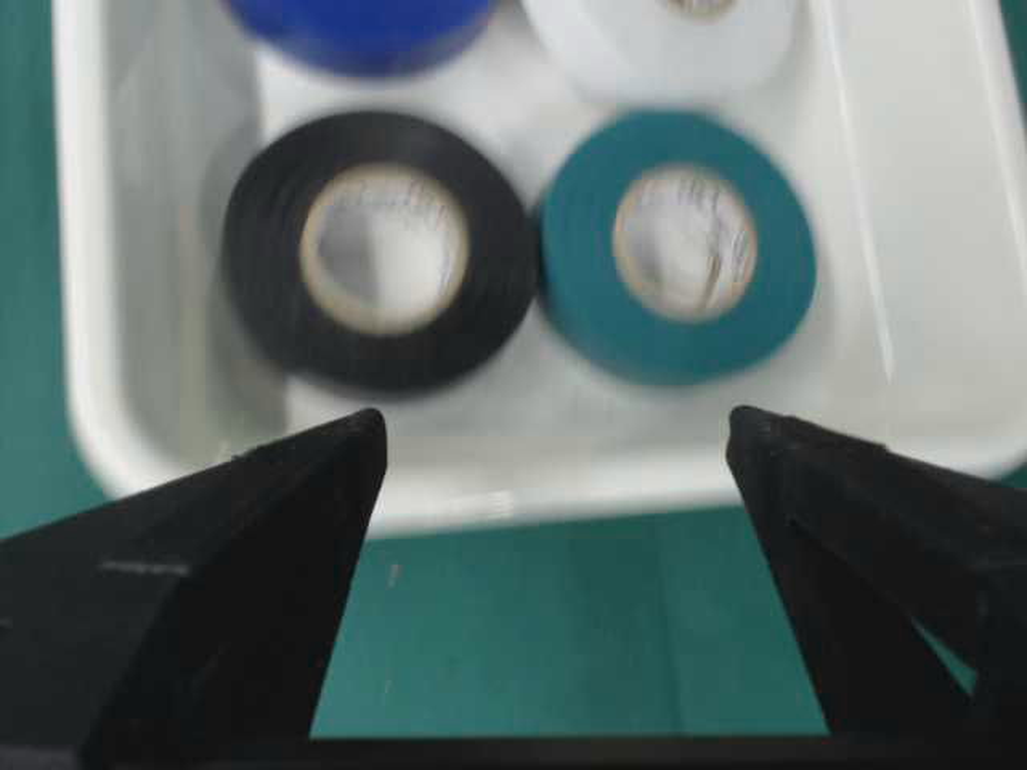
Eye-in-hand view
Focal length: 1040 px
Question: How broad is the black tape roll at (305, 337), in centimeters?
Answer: 7.0cm

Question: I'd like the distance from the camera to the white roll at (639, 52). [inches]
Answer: 10.3in

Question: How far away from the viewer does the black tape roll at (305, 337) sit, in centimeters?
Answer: 22.6cm

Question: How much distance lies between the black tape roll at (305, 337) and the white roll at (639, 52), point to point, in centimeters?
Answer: 11.2cm

